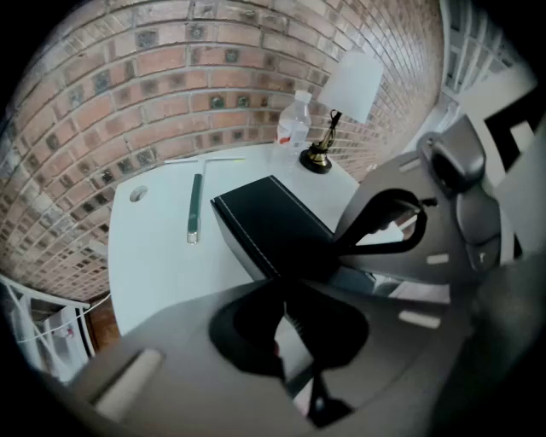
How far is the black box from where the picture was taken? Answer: About 14.0 centimetres
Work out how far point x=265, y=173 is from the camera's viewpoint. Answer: About 37.0 centimetres
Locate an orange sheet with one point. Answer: Not in this picture
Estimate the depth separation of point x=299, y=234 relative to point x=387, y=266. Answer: About 6.5 centimetres
